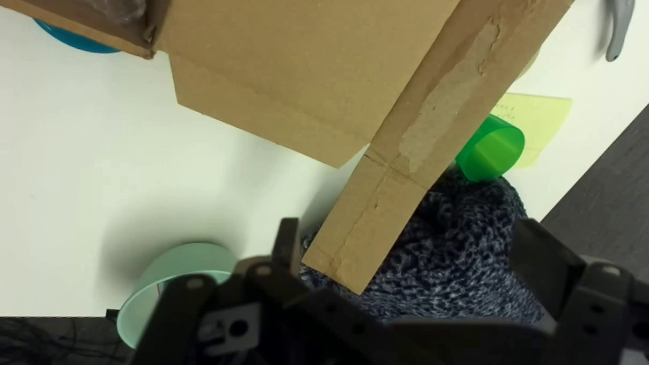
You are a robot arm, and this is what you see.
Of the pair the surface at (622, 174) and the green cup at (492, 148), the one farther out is the surface at (622, 174).
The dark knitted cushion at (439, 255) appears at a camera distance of 43.4 cm.
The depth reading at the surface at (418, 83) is 27.8 cm.
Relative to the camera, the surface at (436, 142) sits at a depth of 28.7 cm.
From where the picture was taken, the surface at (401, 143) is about 29.3 cm away.
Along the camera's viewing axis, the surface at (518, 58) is 25.4 cm out.
